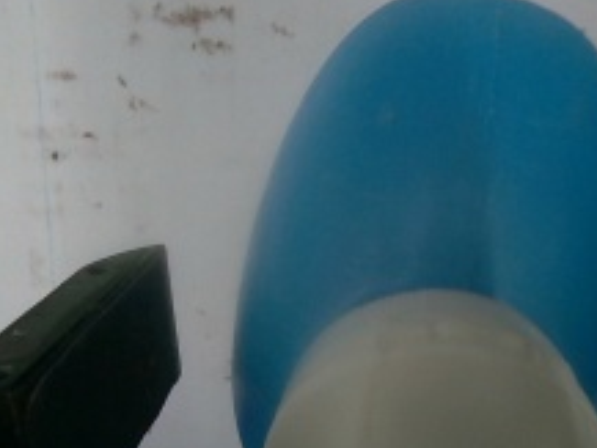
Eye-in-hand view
Measure how far point column 202, row 149 and point column 182, row 325 are from each other.
a) 3.1 in b) 1.7 in
Answer: a)
What is the depth value of point column 53, row 15?
a) 9.9 in b) 6.0 in c) 16.3 in d) 3.6 in
Answer: a)
Please report the distance between the lens and point column 202, row 149.
a) 10.0 in b) 4.8 in
Answer: a)
Is point column 108, row 446 located more distant from the camera compared to point column 199, row 75?
a) Yes b) No
Answer: b)
Give me the depth of point column 42, row 446.
a) 2.6 in b) 23.9 in c) 11.5 in d) 5.5 in
Answer: a)
Between point column 70, row 388 and point column 182, row 325, which is at greater depth?
a) point column 70, row 388 b) point column 182, row 325
Answer: b)
dist point column 70, row 388 to point column 108, row 446?
Answer: 0.5 in
